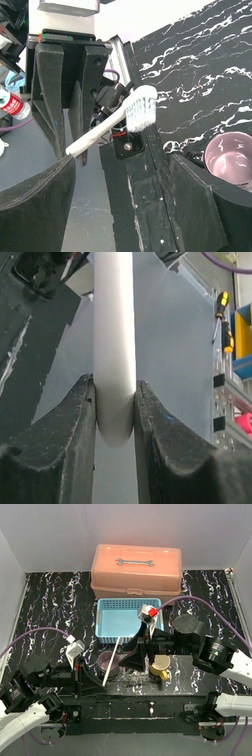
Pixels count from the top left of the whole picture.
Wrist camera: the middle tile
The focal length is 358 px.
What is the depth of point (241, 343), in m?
2.729
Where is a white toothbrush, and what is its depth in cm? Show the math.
Pixel: (113, 262)
Edge pixels: (94, 292), (133, 292)
Apparent size = 133 - 94 = 39 px
Actual size ≈ 1.3 cm
Distance from the camera = focal length · actual size / apparent size = 358 · 1.3 / 39 = 11.9 cm
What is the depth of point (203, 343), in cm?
82.9
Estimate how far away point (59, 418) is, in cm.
9.4
